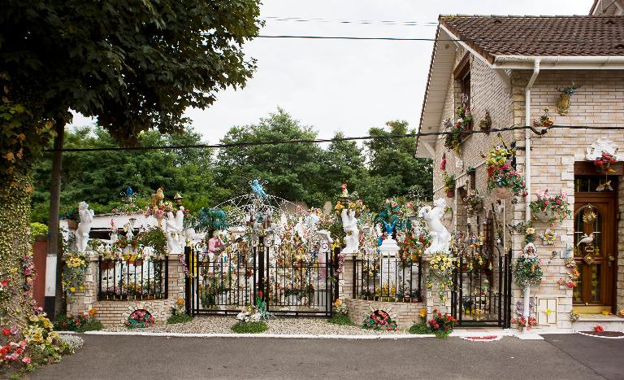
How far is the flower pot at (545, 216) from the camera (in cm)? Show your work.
Edges: (532, 213), (556, 218)
True span ≈ 46.0 cm
Span in the image = √((556 − 532)² + (218 − 213)²) = 25 px
Focal length ≈ 510 px
Distance = focal length × true span ÷ span in the image = 510 × 46.0 ÷ 25 = 938.4 cm
